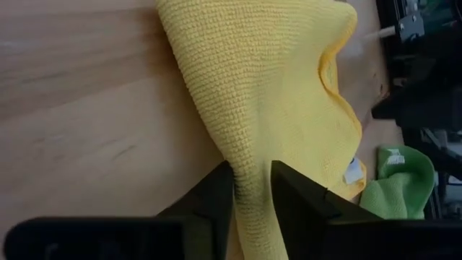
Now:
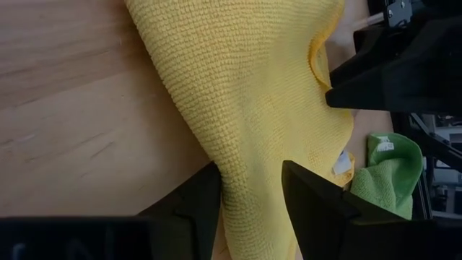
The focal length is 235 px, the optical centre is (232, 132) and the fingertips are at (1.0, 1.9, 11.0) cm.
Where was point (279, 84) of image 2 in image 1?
[292, 93]
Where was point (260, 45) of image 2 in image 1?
[279, 56]
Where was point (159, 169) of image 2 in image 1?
[175, 171]
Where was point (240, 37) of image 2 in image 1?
[262, 47]
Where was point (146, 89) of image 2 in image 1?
[167, 95]
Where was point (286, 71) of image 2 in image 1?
[300, 82]
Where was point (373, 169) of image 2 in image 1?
[383, 182]
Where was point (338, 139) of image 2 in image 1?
[347, 148]
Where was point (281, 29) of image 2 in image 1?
[299, 42]
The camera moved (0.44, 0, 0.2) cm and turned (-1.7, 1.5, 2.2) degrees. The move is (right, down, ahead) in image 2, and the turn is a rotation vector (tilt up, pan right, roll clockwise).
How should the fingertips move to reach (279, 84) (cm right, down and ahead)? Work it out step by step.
Match in image 1: (292, 93)
Lens distortion: small
Without the rotation = (292, 93) rotated by (1.7, -1.5, -2.2) degrees = (284, 84)
Shift in x = 284 - 279 = 5 px, too small to triangulate
Depth by eye: about 13.8 cm
Right of the camera = (x - centre x) * depth / focal length = (279 - 232) * 13.8 / 235 = 2.8 cm
Down from the camera = (y - centre y) * depth / focal length = (84 - 132) * 13.8 / 235 = -2.8 cm
Offset = (right, down, depth) - fingertips = (2.8, -2.8, 13.8) - (1.0, 1.9, 11.0) = (1.8, -4.7, 2.8) cm
Between the fingers? no
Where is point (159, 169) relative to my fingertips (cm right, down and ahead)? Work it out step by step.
Match in image 1: (175, 171)
Lens distortion: small
Without the rotation = (175, 171) rotated by (1.7, -1.5, -2.2) degrees = (170, 166)
Shift in x = 170 - 159 = 11 px
Pixels from centre = 170 - 232 = -62 px
Depth = (focal length * move right - pixels from centre * move ahead) / shift = (235 * 0.44 - (-62) * 0.2) / 11 = (103.4 - (-12.4)) / 11 = 115.8 / 11 = 10.5 cm
Right of the camera = (x - centre x) * depth / focal length = (159 - 232) * 10.5 / 235 = -3.3 cm
Down from the camera = (y - centre y) * depth / focal length = (169 - 132) * 10.5 / 235 = 1.7 cm
Offset = (right, down, depth) - fingertips = (-3.3, 1.7, 10.5) - (1.0, 1.9, 11.0) = (-4.3, -0.2, -0.5) cm
Between the fingers? maybe
